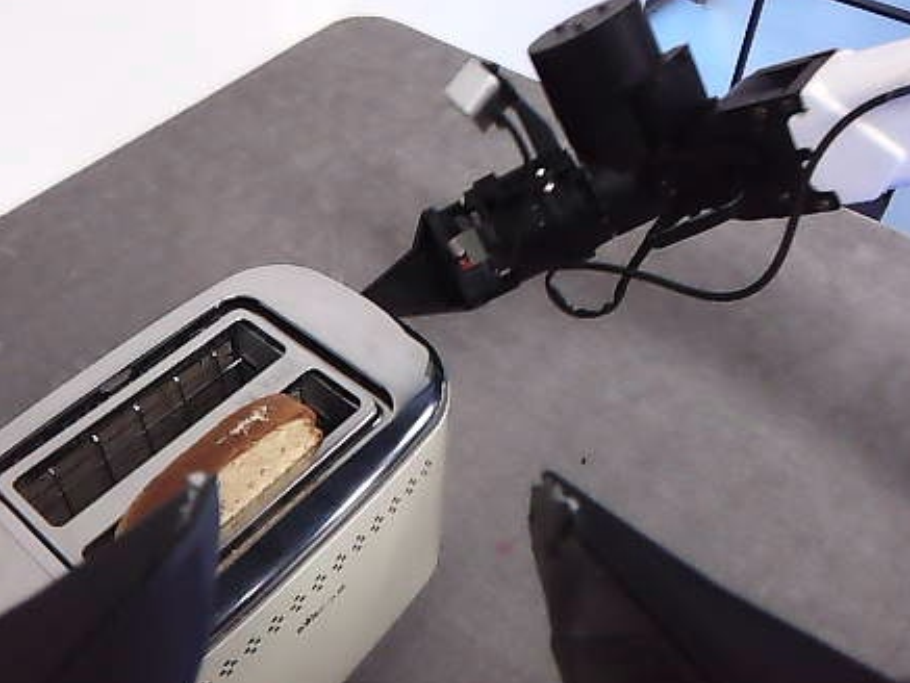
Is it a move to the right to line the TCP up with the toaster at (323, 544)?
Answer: No.
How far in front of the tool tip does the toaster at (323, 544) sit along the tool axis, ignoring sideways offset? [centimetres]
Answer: 24.3
